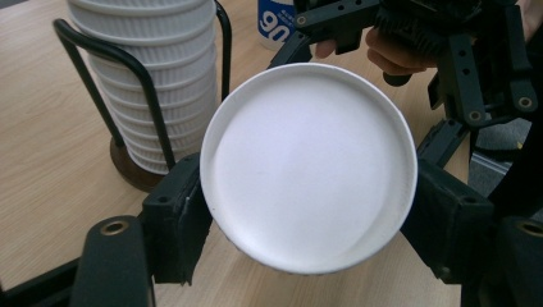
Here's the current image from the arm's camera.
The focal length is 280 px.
distance from camera to point column 409, row 106?
about 13.7 inches
Check: point column 31, row 238 nearer than 11 inches to camera? (yes/no)
yes
How much distance separates the camera from point column 90, row 64?
about 6.4 inches
Give me the range from the camera to point column 259, row 56.
about 14.7 inches
Between point column 384, row 165 and point column 324, row 31, what's closest to the camera?
point column 384, row 165
Guess how far point column 105, row 88 is from the lens.
about 6.8 inches
How far does point column 259, row 56 sit from point column 90, row 64?
about 9.5 inches
